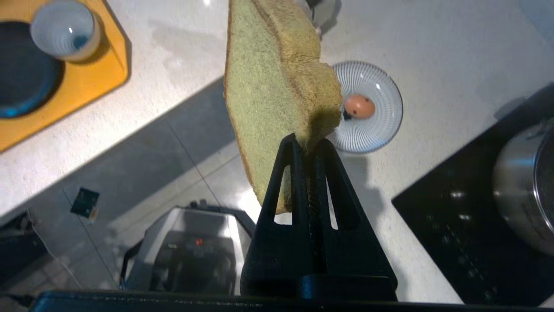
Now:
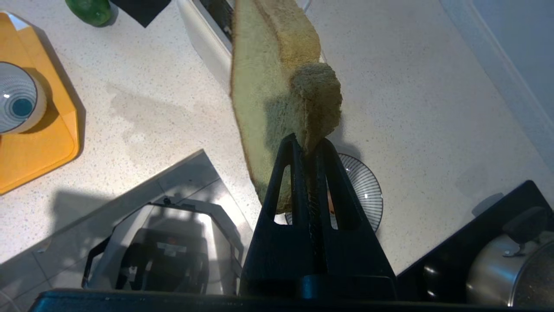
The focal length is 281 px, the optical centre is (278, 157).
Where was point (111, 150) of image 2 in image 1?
[154, 75]
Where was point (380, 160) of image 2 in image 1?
[398, 72]
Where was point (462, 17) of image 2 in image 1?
out of view
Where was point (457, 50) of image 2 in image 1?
out of view
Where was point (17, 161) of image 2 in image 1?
[79, 88]
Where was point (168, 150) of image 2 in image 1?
[202, 72]
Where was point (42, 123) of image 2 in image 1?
[97, 53]
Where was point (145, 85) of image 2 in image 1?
[180, 19]
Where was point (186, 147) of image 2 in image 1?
[219, 69]
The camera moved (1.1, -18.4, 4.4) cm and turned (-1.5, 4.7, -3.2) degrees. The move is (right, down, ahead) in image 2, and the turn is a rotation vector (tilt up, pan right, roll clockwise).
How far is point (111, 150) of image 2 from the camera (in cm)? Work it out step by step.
In image 1: (154, 75)
Lens distortion: small
With the camera's turn undone = (154, 75) rotated by (1.5, -4.7, 3.2) degrees = (129, 56)
Parallax in y = 56 − 150 = -94 px
Pixels from centre = 56 − 157 = -101 px
Depth = (focal length × move down − pixels from centre × move ahead) ÷ parallax = (281 × (-18.4) − (-101) × 4.4) ÷ (-94) = (-5170.4 − (-444.4)) ÷ (-94) = -4726 ÷ (-94) = 50.3 cm
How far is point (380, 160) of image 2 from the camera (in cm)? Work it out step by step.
In image 1: (398, 72)
Lens distortion: small
With the camera's turn undone = (398, 72) rotated by (1.5, -4.7, 3.2) degrees = (377, 73)
Parallax in y = 73 − 160 = -87 px
Pixels from centre = 73 − 157 = -84 px
Depth = (focal length × move down − pixels from centre × move ahead) ÷ parallax = (281 × (-18.4) − (-84) × 4.4) ÷ (-87) = (-5170.4 − (-369.6)) ÷ (-87) = -4800.8 ÷ (-87) = 55.2 cm
